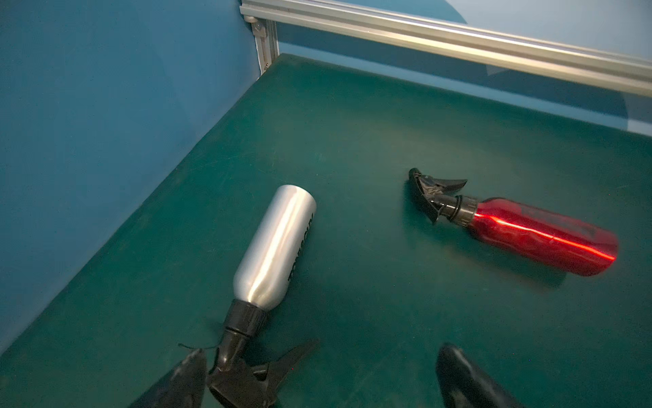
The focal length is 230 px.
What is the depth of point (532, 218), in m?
0.22
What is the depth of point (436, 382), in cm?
19.0
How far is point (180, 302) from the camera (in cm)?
21.4
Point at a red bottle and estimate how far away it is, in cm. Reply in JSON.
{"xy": [553, 238], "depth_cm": 21.3}
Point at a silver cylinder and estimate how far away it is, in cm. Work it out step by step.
Location: (261, 279)
Endpoints: (252, 303), (299, 187)
Apparent size = √((299 - 252)² + (303 - 187)²) = 125 px
True size ≈ 10.8 cm
Distance from the camera = focal length · true size / apparent size = 230 · 10.8 / 125 = 19.9 cm
